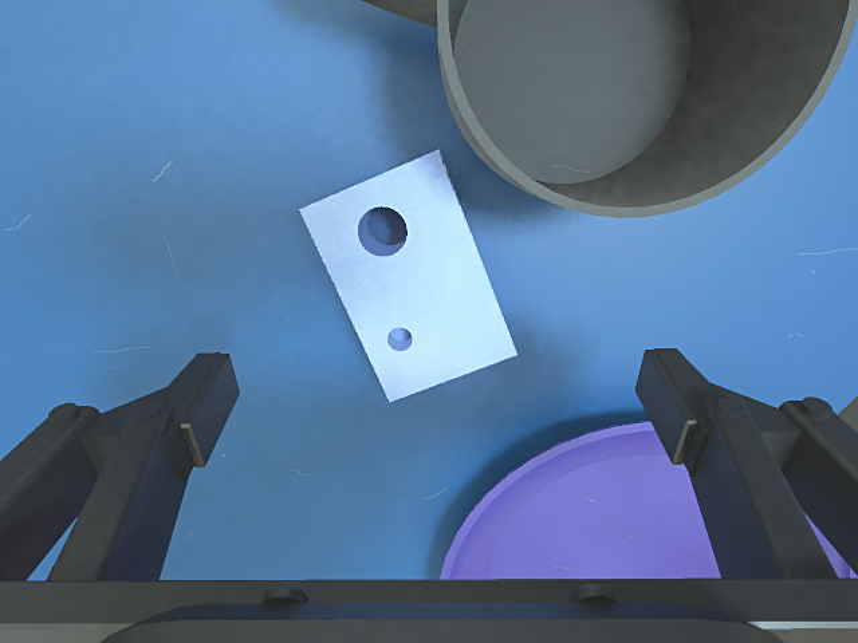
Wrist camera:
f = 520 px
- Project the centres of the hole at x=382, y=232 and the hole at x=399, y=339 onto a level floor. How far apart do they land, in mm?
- 35 mm.
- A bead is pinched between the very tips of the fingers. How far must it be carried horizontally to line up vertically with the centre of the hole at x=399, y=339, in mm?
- 16 mm.
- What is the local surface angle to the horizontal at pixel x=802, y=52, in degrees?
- 89°.
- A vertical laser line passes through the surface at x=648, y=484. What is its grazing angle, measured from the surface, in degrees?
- 90°.
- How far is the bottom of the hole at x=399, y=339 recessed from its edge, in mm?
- 10 mm.
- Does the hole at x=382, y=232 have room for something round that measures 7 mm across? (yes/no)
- Yes.
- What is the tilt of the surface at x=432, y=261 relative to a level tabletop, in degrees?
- 0°.
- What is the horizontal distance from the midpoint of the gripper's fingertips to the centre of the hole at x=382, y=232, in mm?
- 29 mm.
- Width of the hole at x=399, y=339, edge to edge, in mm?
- 8 mm.
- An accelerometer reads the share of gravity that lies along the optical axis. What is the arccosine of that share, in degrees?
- 17°.
